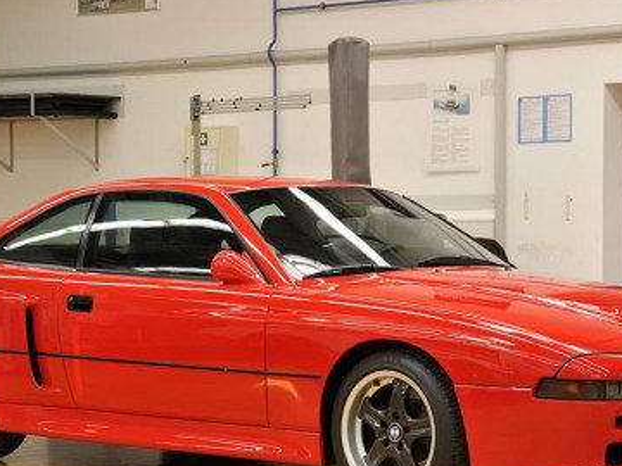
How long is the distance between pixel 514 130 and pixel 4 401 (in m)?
5.99

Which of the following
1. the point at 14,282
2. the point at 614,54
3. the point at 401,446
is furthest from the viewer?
the point at 614,54

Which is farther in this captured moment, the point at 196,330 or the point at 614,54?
the point at 614,54

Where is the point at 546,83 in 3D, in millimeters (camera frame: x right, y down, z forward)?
(1669, -1057, 12972)

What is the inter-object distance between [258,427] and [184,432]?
1.30 ft

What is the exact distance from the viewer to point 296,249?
7.33m

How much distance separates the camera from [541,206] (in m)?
13.0

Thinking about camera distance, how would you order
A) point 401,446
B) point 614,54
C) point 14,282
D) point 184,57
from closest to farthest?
point 401,446 → point 14,282 → point 614,54 → point 184,57

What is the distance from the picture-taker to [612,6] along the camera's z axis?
41.3ft

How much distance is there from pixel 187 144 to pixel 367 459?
8.34 m

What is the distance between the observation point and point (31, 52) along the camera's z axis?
52.6 feet

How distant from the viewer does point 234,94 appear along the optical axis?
14673 millimetres

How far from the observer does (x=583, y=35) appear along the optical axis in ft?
41.7

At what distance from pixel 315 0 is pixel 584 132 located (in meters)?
2.59

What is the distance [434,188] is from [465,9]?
1.33m

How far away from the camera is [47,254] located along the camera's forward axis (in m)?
8.08

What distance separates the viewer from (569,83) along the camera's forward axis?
1288 centimetres

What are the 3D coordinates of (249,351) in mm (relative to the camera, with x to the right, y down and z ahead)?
(-236, 456, 7059)

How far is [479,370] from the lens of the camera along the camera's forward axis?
6411 mm

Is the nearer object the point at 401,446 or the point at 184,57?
the point at 401,446

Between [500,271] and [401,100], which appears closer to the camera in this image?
[500,271]

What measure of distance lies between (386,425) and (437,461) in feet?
0.92

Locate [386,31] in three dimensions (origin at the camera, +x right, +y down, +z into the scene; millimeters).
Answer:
(564, -1511, 13783)
